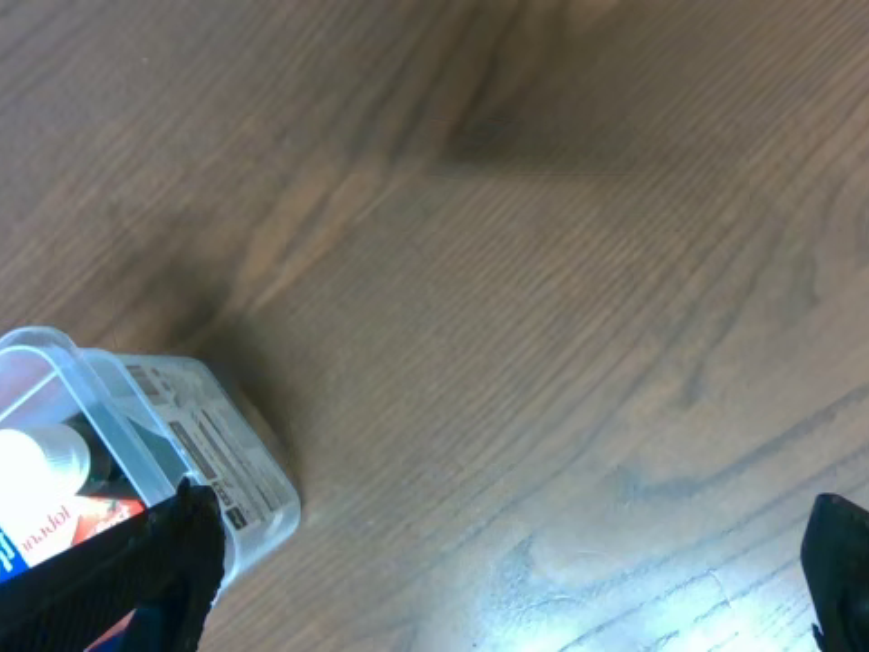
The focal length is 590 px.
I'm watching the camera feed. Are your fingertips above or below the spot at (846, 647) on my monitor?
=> above
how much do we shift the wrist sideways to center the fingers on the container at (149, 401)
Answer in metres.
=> 0.152 metres to the left
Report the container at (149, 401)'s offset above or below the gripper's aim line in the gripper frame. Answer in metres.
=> 0.060 metres down
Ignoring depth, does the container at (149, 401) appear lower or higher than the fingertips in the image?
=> higher
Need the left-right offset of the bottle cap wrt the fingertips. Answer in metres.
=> 0.166 metres to the left
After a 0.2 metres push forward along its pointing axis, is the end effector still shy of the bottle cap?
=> no
